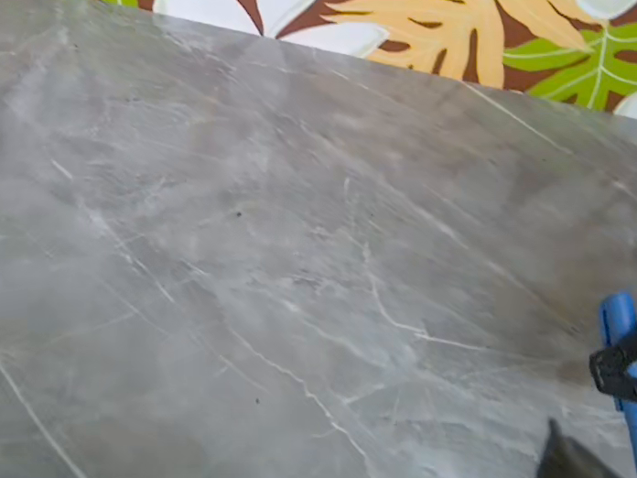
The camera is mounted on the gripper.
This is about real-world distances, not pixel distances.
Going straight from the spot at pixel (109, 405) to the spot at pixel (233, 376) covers seven centimetres.
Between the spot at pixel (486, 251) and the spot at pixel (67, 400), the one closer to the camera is the spot at pixel (67, 400).
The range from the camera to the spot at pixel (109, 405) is thirty-one centimetres.
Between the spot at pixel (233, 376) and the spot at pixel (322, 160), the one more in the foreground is the spot at pixel (233, 376).
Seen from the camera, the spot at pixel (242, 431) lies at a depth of thirty-three centimetres.
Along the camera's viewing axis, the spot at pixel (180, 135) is forty-four centimetres out.
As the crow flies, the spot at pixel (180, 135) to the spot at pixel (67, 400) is twenty centimetres.
